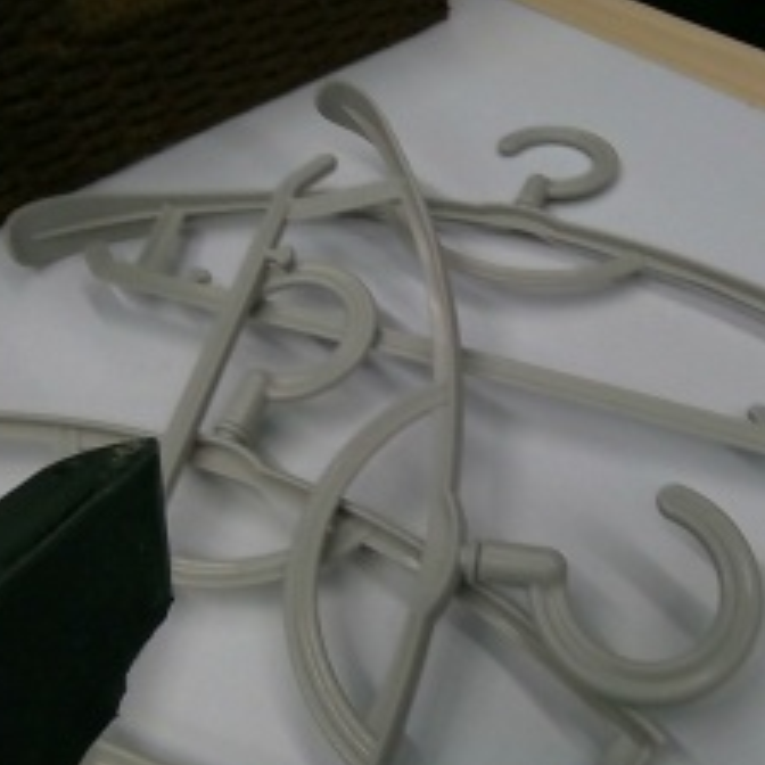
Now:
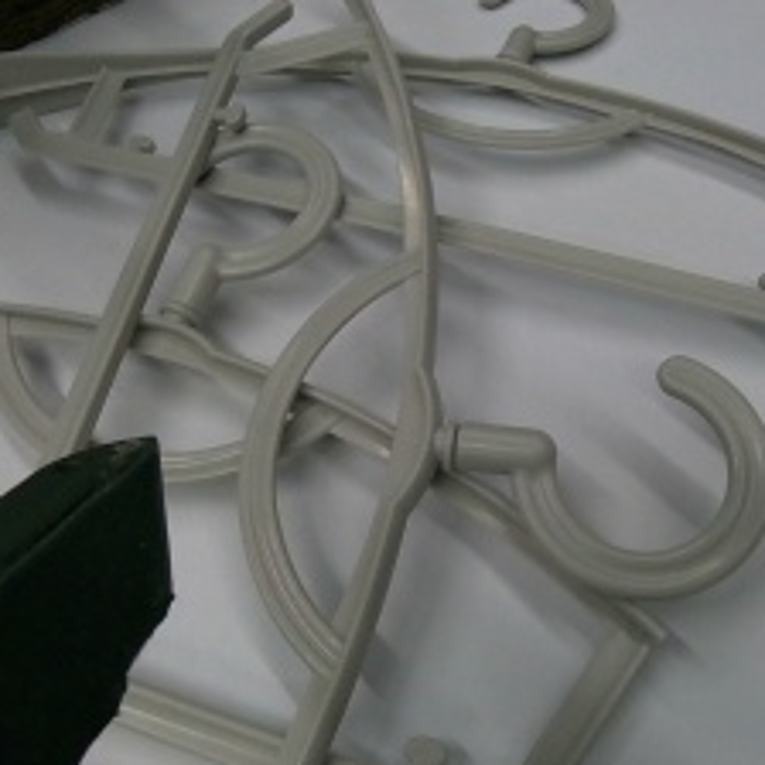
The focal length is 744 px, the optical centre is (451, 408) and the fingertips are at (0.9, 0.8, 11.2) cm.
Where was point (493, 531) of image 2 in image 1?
[511, 640]
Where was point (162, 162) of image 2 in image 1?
[218, 292]
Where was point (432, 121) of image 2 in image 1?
[458, 260]
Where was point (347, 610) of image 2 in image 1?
[380, 710]
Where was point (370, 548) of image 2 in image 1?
[401, 651]
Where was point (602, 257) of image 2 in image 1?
[609, 390]
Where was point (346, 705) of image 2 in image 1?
out of view
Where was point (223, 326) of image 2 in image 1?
[270, 444]
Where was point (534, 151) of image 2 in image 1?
[548, 288]
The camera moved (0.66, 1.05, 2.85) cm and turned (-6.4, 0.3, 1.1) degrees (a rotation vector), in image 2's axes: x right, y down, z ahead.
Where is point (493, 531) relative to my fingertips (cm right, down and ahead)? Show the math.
Same point in image 1: (511, 640)
Lens distortion: small, but the shift is too small to rely on once the turn is undone
Depth by eye ≈ 20.7 cm
Right of the camera = (x − centre x) × depth ÷ focal length = (493 − 451) × 20.7 ÷ 744 = 1.2 cm
Down from the camera = (y − centre y) × depth ÷ focal length = (531 − 408) × 20.7 ÷ 744 = 3.4 cm
Offset = (right, down, depth) − fingertips = (1.2, 3.4, 20.7) − (0.9, 0.8, 11.2) = (0.3, 2.6, 9.5) cm
Would closing now pinch that exact spot? no
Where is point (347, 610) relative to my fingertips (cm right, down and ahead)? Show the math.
Same point in image 1: (380, 710)
Lens distortion: small
With the camera's turn undone = (380, 710) rotated by (6.4, -0.3, -1.1) degrees = (384, 618)
Shift in x = 384 − 347 = 37 px
Pixels from centre = 384 − 451 = -67 px
Depth = (focal length × move right − pixels from centre × move ahead) ÷ shift = (744 × 0.66 − (-67) × 2.85) ÷ 37 = (491.04 − (-190.95)) ÷ 37 = 681.99 ÷ 37 = 18.4 cm
Right of the camera = (x − centre x) × depth ÷ focal length = (347 − 451) × 18.4 ÷ 744 = -2.6 cm
Down from the camera = (y − centre y) × depth ÷ focal length = (610 − 408) × 18.4 ÷ 744 = 5.0 cm
Offset = (right, down, depth) − fingertips = (-2.6, 5.0, 18.4) − (0.9, 0.8, 11.2) = (-3.5, 4.2, 7.2) cm
Would closing now pinch that exact spot? no
